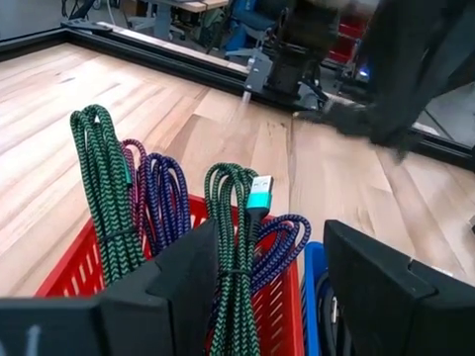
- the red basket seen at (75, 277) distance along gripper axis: 3 centimetres
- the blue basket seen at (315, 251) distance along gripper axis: 7 centimetres
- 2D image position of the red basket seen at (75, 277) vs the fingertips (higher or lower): lower
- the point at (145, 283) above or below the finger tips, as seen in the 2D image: below
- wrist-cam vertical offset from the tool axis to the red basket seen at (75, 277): 4 centimetres down
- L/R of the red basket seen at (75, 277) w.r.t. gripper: left
